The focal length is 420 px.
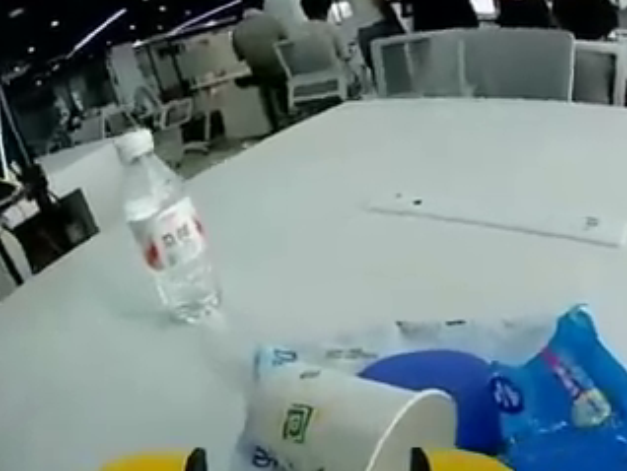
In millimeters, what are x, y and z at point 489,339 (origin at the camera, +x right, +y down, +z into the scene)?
(113, 64, 241)

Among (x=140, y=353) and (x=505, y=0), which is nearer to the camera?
(x=140, y=353)

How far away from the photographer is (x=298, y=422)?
6.54 inches

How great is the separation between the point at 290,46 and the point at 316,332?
9.626 ft

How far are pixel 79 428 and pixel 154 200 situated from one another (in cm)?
20.1

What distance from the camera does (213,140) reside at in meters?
4.63

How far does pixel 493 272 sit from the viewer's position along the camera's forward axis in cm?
33.8

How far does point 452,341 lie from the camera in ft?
0.82

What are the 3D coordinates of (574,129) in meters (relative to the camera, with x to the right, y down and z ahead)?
(0.475, -0.202, 0.634)

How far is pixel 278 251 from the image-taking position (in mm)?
464

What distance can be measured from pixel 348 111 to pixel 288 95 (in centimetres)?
217.5

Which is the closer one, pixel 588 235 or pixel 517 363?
pixel 517 363

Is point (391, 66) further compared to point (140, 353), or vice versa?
point (391, 66)

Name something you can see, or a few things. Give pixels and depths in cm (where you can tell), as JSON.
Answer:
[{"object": "clear water bottle", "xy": [170, 243]}, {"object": "crumpled blue plastic bag", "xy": [600, 420], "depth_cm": 13.0}, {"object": "thin white strip", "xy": [501, 219], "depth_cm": 41.1}, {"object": "white paper cup", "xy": [340, 436], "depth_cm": 14.7}]

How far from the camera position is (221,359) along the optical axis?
1.046 feet

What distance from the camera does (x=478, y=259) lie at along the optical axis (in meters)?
0.36

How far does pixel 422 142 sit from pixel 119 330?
56.8cm

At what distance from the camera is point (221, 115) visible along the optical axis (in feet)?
15.15
